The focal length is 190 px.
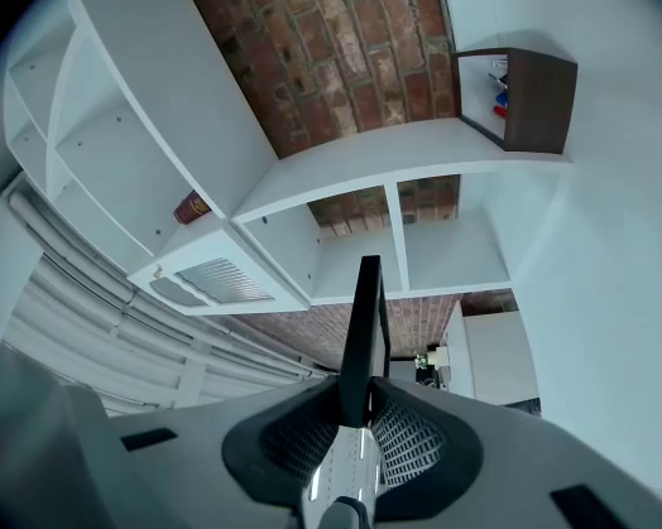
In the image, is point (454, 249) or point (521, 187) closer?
point (521, 187)

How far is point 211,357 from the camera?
4.385ft

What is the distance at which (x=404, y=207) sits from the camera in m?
0.555

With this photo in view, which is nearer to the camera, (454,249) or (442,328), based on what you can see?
(454,249)

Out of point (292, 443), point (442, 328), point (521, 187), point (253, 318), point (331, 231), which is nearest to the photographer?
point (292, 443)

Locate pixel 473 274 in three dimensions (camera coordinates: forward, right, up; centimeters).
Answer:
(33.9, 30.1, -1.6)

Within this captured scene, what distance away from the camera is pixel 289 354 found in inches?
93.19

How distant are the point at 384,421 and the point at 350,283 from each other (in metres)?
0.374

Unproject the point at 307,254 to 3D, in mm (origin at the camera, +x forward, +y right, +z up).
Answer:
(480, -59, 26)

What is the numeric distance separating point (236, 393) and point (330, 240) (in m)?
2.201

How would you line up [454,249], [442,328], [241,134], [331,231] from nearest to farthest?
1. [241,134]
2. [454,249]
3. [331,231]
4. [442,328]

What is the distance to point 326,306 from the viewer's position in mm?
1184

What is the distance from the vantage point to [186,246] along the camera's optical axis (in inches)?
12.99

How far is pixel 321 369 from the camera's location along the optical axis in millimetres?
3186

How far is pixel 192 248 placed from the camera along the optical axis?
0.331 m

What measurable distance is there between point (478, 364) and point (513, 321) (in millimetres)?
306

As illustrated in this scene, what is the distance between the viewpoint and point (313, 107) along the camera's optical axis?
0.382 metres

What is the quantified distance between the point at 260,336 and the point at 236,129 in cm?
203.6

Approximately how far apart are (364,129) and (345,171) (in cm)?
26.6

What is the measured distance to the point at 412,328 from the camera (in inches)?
52.05

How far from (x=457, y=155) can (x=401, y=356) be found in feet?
7.869

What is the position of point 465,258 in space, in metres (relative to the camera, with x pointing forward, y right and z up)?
(0.368, 0.302, 0.020)

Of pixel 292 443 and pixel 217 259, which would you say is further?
pixel 217 259
